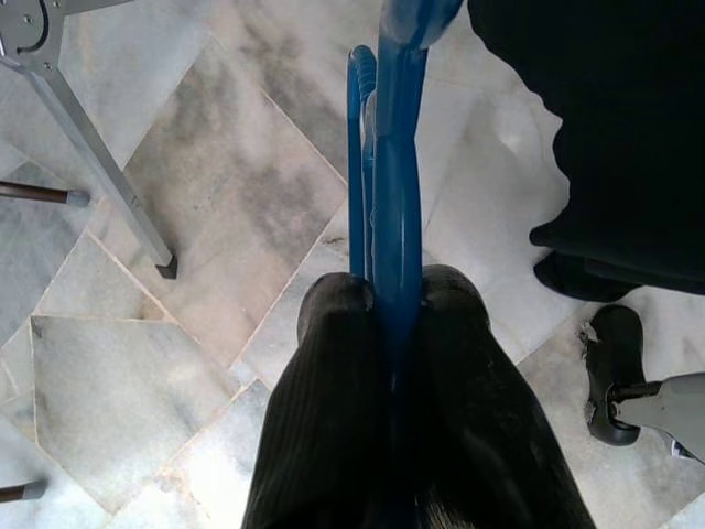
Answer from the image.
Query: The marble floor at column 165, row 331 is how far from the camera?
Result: About 665 millimetres.
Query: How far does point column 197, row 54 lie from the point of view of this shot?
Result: About 654 millimetres.
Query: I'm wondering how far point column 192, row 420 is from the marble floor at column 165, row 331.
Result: About 139 millimetres.
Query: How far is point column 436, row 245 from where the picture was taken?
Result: About 634 millimetres.
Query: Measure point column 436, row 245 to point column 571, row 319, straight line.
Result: About 212 millimetres.
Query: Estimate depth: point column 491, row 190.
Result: About 628 millimetres.
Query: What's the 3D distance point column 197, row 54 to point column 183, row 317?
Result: About 389 millimetres.
